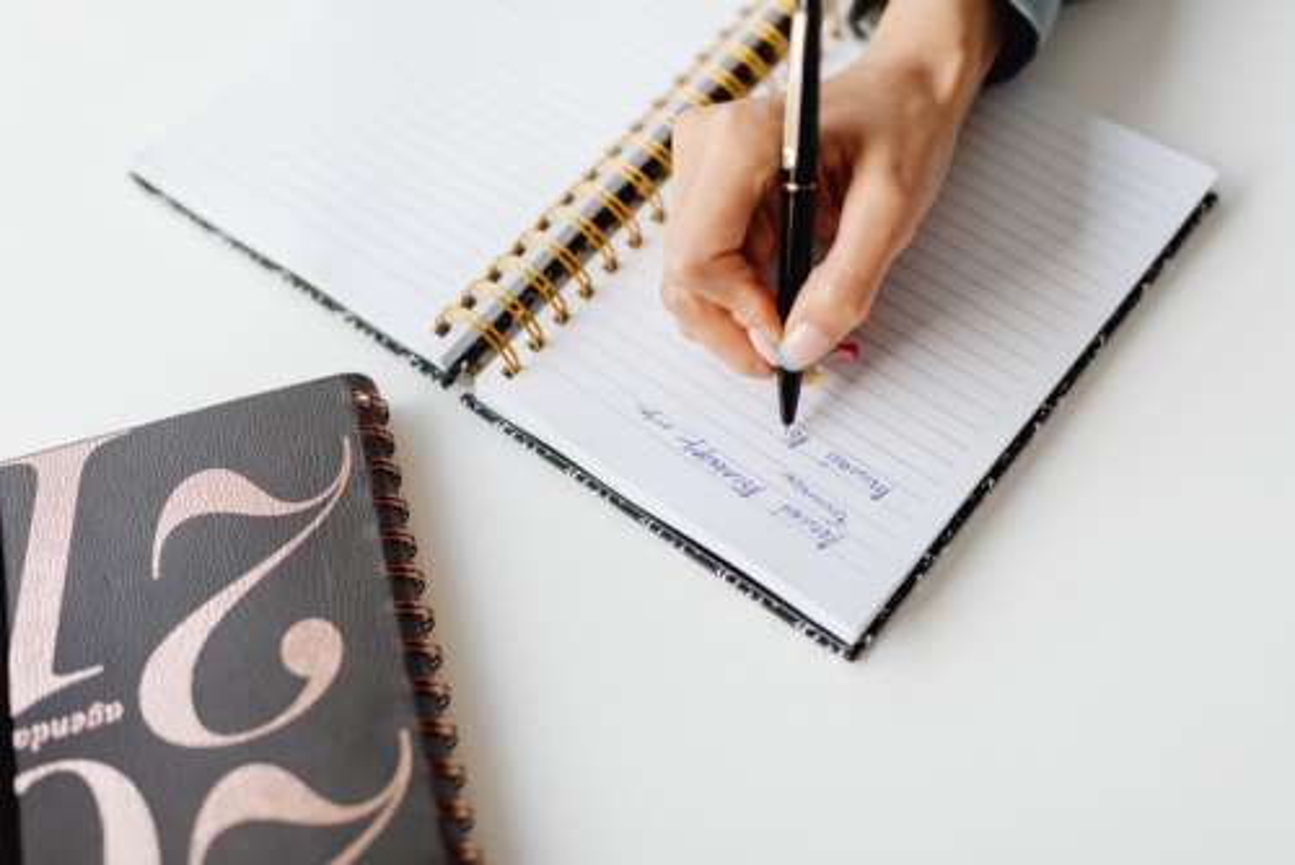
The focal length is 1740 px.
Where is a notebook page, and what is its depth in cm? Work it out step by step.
Location: (910, 374)
Opposite edges: (630, 498), (1210, 172)
Span in the image = √((1210 - 630)² + (498 - 172)²) = 665 px
Real span ≈ 20.4 cm
Distance from the camera = focal length · real span / span in the image = 1740 · 20.4 / 665 = 53.4 cm
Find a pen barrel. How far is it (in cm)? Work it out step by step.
Location: (793, 242)
Opposite edges: (786, 319), (799, 182)
Span in the image = √((799 - 786)² + (319 - 182)²) = 138 px
Real span ≈ 4.0 cm
Distance from the camera = focal length · real span / span in the image = 1740 · 4.0 / 138 = 50.4 cm
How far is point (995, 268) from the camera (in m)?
0.547
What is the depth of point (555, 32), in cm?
60.1
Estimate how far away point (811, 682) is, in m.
0.500
